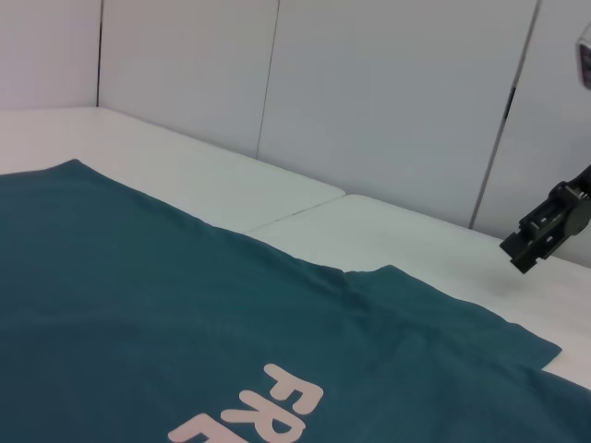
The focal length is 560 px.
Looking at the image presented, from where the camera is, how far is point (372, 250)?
67.6 cm

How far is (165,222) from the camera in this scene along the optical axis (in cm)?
63.3

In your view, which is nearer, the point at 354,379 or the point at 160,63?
the point at 354,379

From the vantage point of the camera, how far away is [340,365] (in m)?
0.43

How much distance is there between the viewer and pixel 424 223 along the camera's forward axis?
0.81 m

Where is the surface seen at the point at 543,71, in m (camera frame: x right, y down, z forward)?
(0.333, -0.202, 0.745)

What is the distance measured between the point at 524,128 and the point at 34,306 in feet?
2.12

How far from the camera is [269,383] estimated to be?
39.4 centimetres

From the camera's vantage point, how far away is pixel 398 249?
0.69 meters

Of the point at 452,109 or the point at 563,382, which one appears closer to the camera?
the point at 563,382

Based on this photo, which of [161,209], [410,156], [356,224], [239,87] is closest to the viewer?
[161,209]

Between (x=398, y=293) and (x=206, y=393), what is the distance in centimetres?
25.5

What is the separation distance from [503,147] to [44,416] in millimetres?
674

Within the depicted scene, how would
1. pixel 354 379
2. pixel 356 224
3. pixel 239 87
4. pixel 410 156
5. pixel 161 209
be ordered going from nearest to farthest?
pixel 354 379
pixel 161 209
pixel 356 224
pixel 410 156
pixel 239 87

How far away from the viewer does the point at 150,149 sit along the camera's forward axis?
0.92m

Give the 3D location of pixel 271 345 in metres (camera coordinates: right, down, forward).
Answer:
(-0.013, 0.094, 0.437)

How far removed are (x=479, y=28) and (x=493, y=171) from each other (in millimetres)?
197

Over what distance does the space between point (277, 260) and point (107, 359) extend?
227 mm

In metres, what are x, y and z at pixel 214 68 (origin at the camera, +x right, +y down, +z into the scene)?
(-0.131, -0.276, 0.993)

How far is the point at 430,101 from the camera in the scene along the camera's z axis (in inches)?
32.47

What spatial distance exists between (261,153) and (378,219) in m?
0.28

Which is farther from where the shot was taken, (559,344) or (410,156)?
(410,156)

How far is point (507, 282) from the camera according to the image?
654 mm
